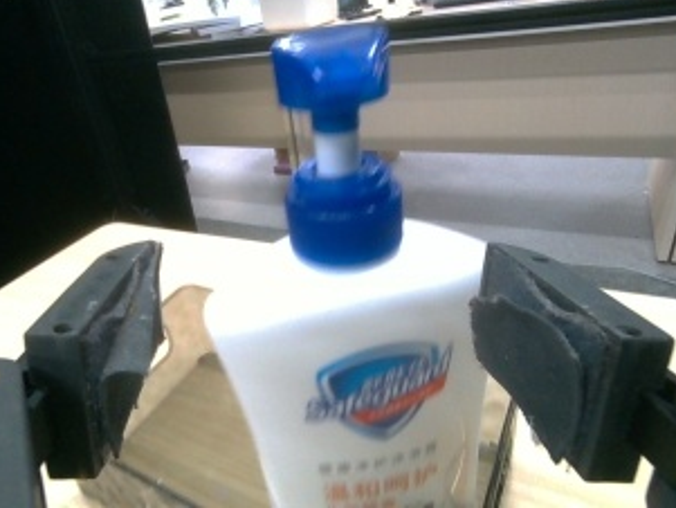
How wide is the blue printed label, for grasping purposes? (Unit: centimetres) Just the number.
4.2
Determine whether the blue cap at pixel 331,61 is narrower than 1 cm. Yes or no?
No.
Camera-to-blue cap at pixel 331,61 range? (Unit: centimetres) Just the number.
12.3
